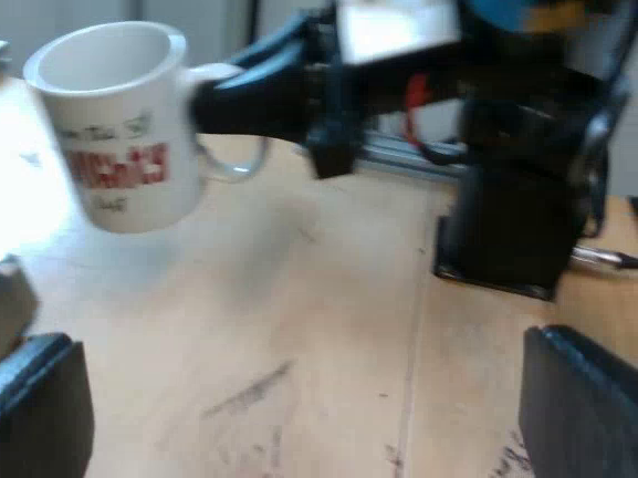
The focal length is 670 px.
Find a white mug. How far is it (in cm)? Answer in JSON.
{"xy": [124, 130], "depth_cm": 34.2}
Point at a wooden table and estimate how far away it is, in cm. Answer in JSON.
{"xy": [295, 324], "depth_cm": 46.2}
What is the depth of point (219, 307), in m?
0.467
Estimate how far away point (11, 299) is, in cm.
39.8
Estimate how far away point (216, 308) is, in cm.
46.7
